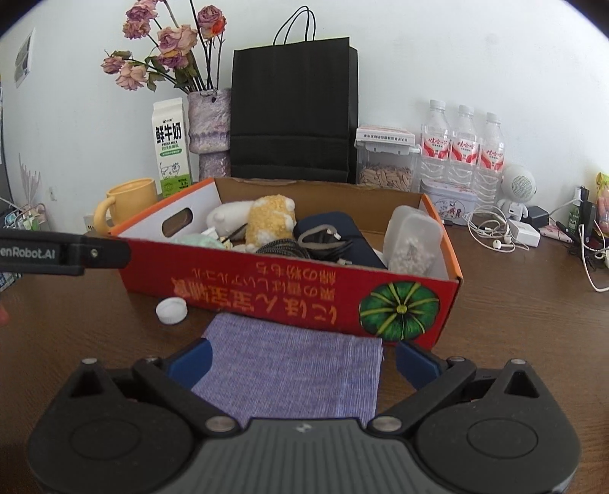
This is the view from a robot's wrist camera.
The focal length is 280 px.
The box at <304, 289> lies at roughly 8.2 inches from the camera.
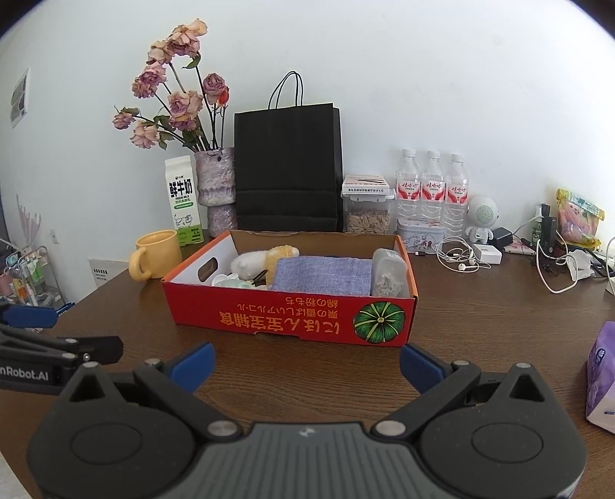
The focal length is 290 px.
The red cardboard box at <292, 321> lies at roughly 13.3 inches from the camera.
